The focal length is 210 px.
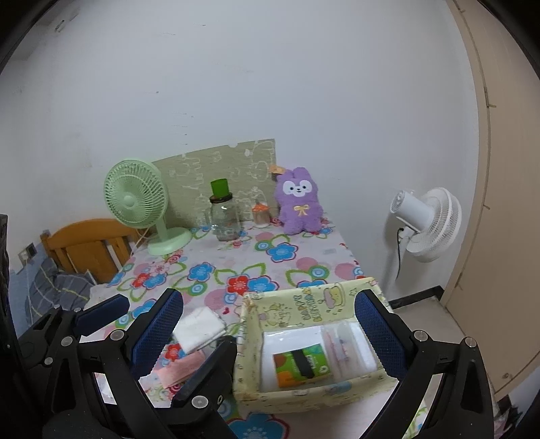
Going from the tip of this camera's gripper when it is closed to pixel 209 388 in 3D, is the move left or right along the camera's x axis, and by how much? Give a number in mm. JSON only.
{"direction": "left", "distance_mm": 29}

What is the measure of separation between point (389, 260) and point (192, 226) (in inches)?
35.88

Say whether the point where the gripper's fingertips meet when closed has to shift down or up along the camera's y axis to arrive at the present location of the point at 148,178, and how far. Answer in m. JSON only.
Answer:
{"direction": "up", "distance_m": 0.178}

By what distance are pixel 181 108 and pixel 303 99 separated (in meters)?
0.417

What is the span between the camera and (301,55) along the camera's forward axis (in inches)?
19.99

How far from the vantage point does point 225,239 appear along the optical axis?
647 mm

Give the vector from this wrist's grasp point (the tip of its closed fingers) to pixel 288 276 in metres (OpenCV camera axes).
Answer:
(0.044, 0.064, 0.335)

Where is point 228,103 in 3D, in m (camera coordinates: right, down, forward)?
(-0.131, -0.424, 0.587)

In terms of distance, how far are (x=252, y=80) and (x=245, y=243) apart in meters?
0.539

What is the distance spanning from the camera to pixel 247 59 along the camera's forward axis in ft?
1.688

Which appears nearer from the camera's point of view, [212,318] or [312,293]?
[312,293]

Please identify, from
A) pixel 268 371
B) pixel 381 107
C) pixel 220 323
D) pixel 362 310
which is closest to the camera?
pixel 362 310

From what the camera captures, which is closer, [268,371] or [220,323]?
[268,371]

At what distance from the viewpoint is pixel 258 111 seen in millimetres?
604

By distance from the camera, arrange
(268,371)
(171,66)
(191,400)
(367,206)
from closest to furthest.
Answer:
(191,400) → (268,371) → (171,66) → (367,206)

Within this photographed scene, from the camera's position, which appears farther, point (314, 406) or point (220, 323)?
point (220, 323)

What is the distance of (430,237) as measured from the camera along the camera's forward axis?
547 millimetres

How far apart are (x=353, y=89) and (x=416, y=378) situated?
2.604ft

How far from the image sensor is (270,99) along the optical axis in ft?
1.921

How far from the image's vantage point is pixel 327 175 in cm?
70.7

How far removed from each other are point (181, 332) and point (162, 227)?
43.6 centimetres

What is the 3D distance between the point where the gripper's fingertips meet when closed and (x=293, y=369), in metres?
0.183

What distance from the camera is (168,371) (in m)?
0.256

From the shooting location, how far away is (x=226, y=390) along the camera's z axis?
0.077 m

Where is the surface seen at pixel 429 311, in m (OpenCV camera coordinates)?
(1.067, 0.528, 0.991)

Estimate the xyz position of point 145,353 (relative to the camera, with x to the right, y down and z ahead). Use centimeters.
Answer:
(-5.1, 5.0, 6.4)

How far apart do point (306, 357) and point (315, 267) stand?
0.253 m
